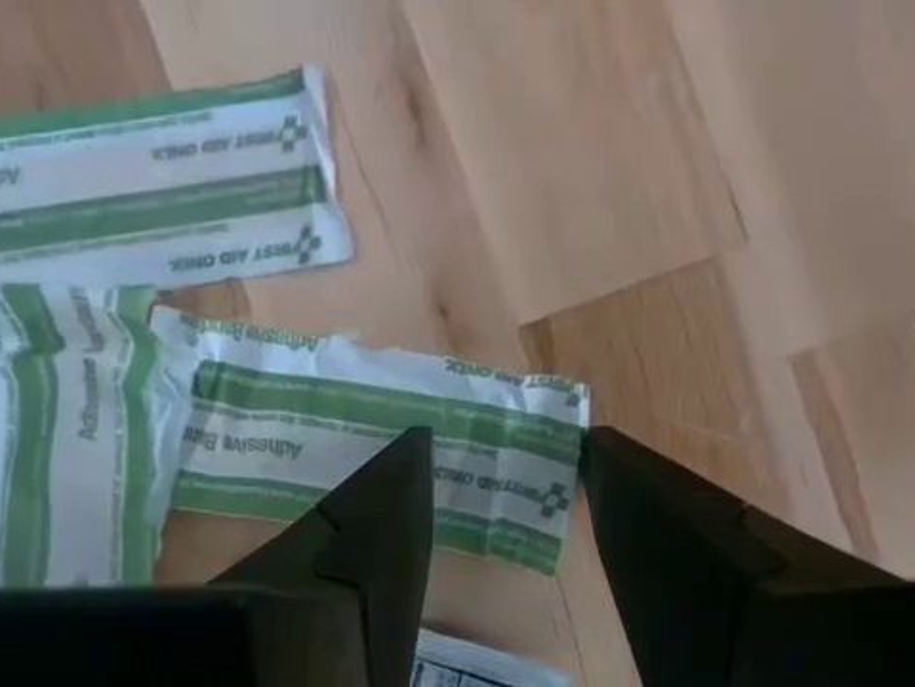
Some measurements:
Quick one: is the white-and-green bandage packet at (73, 382) leftward of the tool tip? (Y/N)
Answer: Y
Quick one: is the green-striped strip at (250, 390) leftward of the tool tip? (Y/N)
Answer: Y
Quick one: is the white-and-green strip packet at (162, 191) leftward of the tool tip? (Y/N)
Answer: Y
How far back from the lens is the white-and-green strip packet at (162, 191)? No need to be exact. Reply in plain English.
Answer: It's roughly 11 cm from the lens.
